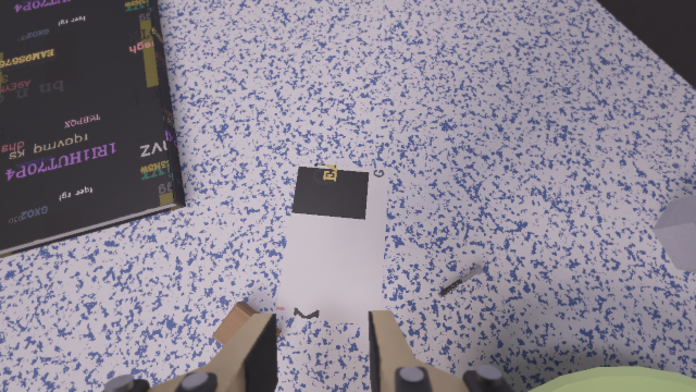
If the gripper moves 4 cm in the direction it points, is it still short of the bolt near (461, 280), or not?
yes
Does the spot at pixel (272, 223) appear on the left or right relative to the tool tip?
left
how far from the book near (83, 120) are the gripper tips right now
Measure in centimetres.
19.3 cm
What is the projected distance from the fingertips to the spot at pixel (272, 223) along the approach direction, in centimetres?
6.9 cm
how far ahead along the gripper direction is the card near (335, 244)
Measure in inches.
2.5 in
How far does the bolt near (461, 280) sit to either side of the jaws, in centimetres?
6.7 cm right
